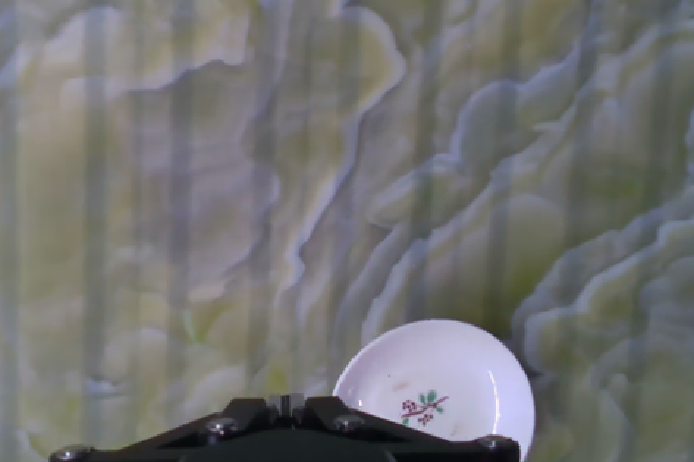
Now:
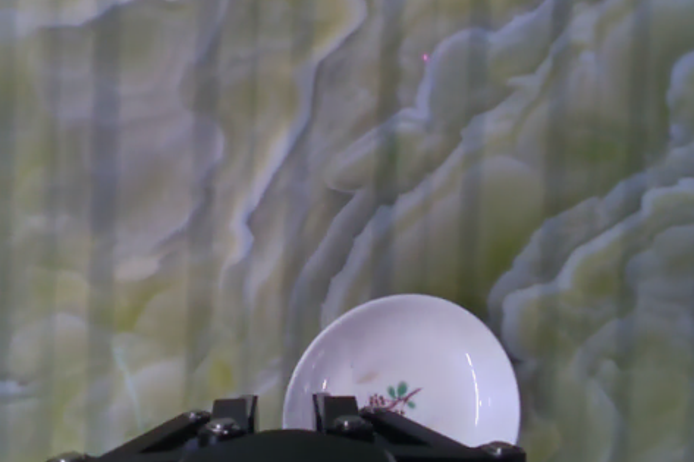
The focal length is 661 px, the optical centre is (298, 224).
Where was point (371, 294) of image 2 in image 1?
[406, 314]
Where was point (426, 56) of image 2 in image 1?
[459, 106]
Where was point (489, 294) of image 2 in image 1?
[512, 315]
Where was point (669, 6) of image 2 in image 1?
[692, 54]
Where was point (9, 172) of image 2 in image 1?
[102, 212]
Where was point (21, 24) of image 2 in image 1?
[110, 89]
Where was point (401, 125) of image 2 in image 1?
[435, 168]
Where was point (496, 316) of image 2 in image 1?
[518, 334]
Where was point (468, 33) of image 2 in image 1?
[499, 84]
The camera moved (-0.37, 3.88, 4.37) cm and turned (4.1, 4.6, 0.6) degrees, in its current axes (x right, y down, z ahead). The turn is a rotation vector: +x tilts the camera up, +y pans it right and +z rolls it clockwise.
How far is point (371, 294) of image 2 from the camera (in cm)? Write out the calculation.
Same point in image 1: (406, 314)
Lens distortion: small
Without the rotation = (406, 314) rotated by (-4.1, -4.6, -0.6) degrees = (354, 361)
Shift in y = 361 - 294 = 67 px
Pixels from centre = 361 - 224 = 137 px
Depth = (focal length × move down - pixels from centre × move ahead) / shift = (661 × 3.88 - 137 × 4.37) / 67 = (2564.68 - 598.69) / 67 = 1965.99 / 67 = 29.3 cm
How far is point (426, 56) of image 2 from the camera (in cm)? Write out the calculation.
Same point in image 1: (459, 106)
Lens distortion: small
Without the rotation = (459, 106) rotated by (-4.1, -4.6, -0.6) degrees = (401, 154)
Shift in y = 154 - 56 = 98 px
Pixels from centre = 154 - 224 = -70 px
Depth = (focal length × move down - pixels from centre × move ahead) / shift = (661 × 3.88 - (-70) × 4.37) / 98 = (2564.68 - (-305.9)) / 98 = 2870.58 / 98 = 29.3 cm
